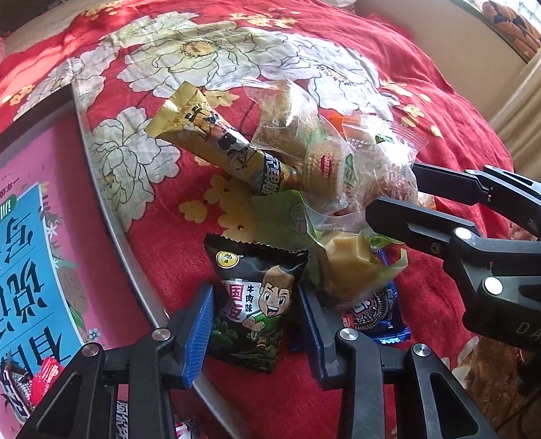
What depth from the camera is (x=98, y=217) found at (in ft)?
0.43

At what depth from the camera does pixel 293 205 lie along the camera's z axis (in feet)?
0.41

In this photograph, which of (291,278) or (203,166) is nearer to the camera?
(291,278)

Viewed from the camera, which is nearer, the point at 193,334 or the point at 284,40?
the point at 193,334

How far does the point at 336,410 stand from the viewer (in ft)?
0.34

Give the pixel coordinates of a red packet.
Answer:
(45, 378)

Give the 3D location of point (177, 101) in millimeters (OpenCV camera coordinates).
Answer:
(-47, -62, 111)

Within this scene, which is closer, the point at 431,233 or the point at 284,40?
the point at 431,233

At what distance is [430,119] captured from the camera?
20.1 cm

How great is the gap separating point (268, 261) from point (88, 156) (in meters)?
0.12

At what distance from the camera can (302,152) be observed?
0.427 ft

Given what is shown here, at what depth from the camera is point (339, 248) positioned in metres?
0.11

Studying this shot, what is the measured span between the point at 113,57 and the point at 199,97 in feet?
0.71

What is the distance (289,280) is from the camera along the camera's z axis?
4.32 inches

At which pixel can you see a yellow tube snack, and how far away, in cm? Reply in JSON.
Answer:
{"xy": [201, 131], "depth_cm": 11.0}

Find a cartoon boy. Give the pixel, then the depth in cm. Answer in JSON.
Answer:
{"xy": [274, 298], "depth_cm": 10.7}

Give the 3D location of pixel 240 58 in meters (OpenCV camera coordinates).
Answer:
(-0.027, -0.156, 0.201)

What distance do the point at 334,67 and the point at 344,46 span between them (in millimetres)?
65

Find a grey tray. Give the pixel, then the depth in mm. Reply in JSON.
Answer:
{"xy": [92, 230], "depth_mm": 127}

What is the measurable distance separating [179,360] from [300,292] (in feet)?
0.20

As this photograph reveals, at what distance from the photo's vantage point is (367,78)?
0.22 metres

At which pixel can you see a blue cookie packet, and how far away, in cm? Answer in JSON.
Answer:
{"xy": [376, 314], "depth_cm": 11.8}
